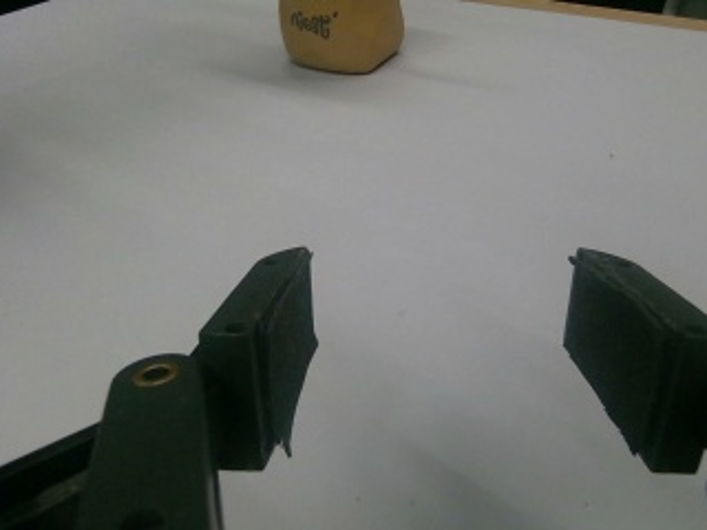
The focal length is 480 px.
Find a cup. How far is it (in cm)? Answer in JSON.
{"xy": [341, 34], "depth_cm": 30.0}
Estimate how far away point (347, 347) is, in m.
0.164
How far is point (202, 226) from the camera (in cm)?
21.5
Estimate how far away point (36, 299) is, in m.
0.190
